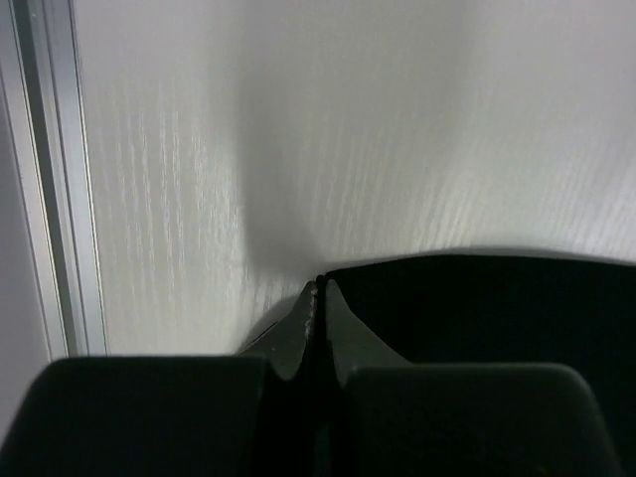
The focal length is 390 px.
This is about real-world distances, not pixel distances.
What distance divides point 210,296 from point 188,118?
7.0 centimetres

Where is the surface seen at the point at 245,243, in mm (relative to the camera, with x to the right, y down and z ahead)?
(-30, 1, 152)

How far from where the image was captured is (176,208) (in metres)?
0.146

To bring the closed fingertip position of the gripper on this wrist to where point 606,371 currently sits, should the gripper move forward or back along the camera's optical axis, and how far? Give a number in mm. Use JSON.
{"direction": "forward", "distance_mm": 25}

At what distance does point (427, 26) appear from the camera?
12.4cm

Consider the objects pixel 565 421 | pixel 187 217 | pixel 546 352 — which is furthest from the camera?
pixel 546 352

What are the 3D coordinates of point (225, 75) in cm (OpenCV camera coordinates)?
(-3.3, -5.5, 12.9)

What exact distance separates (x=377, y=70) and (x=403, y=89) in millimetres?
11

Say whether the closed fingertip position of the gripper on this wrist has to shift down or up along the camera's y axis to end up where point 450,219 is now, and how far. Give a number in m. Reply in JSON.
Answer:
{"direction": "up", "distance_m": 0.027}

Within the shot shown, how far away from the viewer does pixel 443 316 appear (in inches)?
6.36

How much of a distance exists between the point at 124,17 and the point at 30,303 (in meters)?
0.126

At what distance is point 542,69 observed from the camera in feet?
0.426

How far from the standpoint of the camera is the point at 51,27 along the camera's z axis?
12.7cm

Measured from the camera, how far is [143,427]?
31 mm

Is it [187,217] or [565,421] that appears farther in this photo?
[187,217]

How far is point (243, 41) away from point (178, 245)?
0.078 meters

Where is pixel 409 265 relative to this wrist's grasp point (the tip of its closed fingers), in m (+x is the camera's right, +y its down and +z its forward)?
(0.036, -0.008, 0.005)

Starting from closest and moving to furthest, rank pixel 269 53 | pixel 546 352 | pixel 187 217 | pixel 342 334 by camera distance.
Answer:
pixel 342 334 < pixel 269 53 < pixel 187 217 < pixel 546 352

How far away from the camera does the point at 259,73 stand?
0.422ft

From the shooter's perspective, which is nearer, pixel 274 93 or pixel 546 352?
pixel 274 93

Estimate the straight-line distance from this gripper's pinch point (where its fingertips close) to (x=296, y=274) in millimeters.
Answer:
13

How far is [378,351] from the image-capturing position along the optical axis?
8.5 centimetres

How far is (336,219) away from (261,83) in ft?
0.179

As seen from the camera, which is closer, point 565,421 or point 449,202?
point 565,421

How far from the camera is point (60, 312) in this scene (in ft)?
0.552

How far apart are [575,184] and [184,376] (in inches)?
6.25

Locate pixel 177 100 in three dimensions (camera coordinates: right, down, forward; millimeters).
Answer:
(-49, -47, 131)
